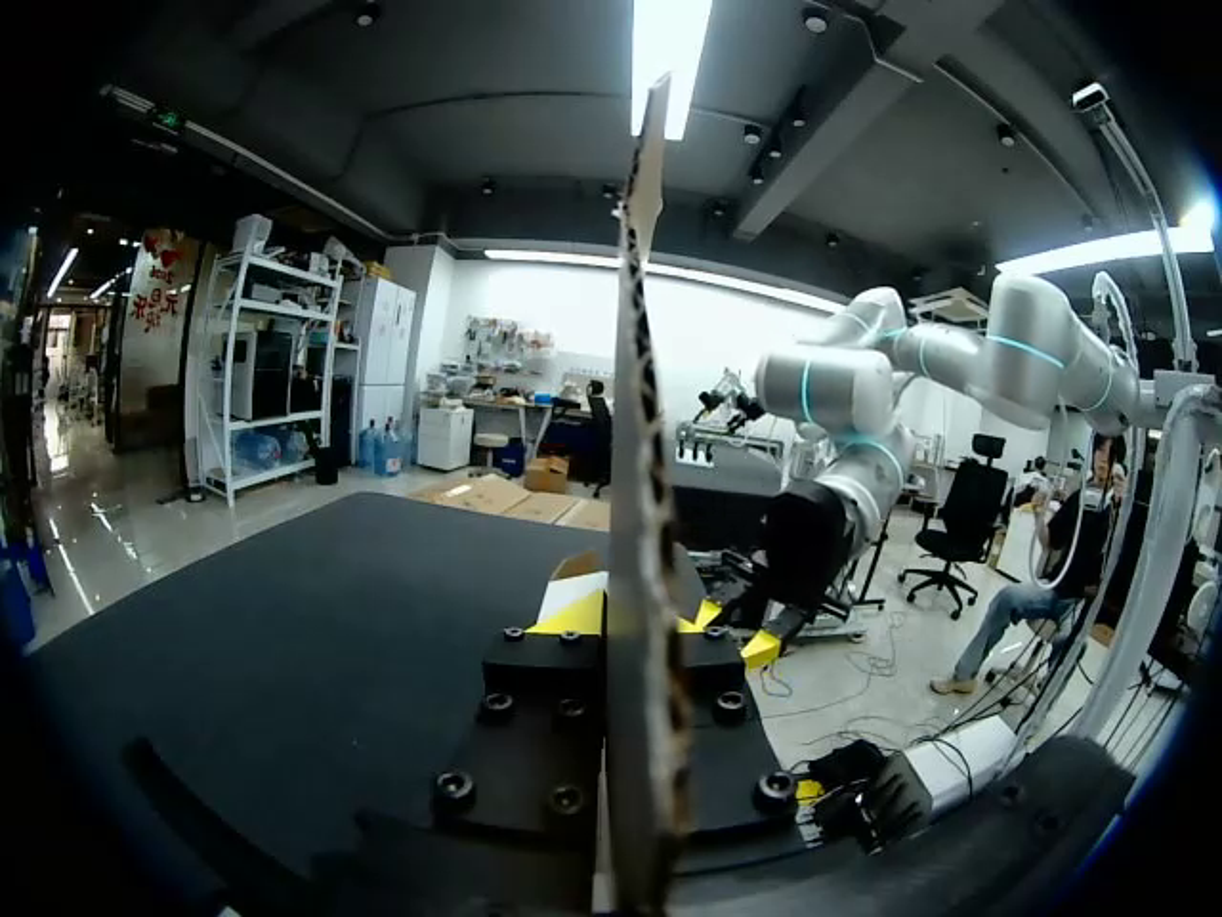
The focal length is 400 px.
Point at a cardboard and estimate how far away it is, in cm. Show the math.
Position in the image: (541, 507)
Edge pixels: (510, 508), (569, 508)
Size in pixels = 569 − 510 = 59 px
Actual size ≈ 23.0 cm
Distance from the camera = focal length × actual size ÷ size in pixels = 400 × 23.0 ÷ 59 = 155.9 cm
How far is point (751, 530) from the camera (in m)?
1.233
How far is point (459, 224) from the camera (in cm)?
432.0
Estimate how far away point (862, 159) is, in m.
2.357
